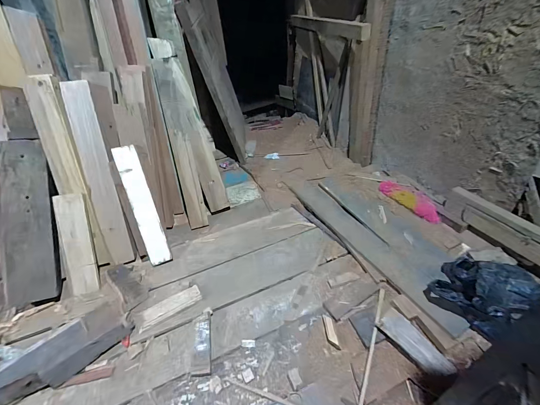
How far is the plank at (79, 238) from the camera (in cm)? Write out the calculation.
Edges: (67, 194), (85, 294)
Physical size ≈ 38.7 cm
Size in pixels = √((85 - 67)² + (294 - 194)²) = 102 px
Focal length ≈ 270 px
Depth = focal length · physical size / size in pixels = 270 · 38.7 / 102 = 102.4 cm
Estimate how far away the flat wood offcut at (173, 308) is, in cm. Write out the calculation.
Edges: (138, 326), (200, 292)
Physical size ≈ 25.1 cm
Size in pixels = √((200 - 138)² + (326 - 292)²) = 71 px
Depth = focal length · physical size / size in pixels = 270 · 25.1 / 71 = 95.5 cm
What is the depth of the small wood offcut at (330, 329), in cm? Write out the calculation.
Edges: (326, 314), (336, 349)
Physical size ≈ 11.6 cm
Size in pixels = √((336 - 326)² + (349 - 314)²) = 36 px
Depth = focal length · physical size / size in pixels = 270 · 11.6 / 36 = 87.0 cm
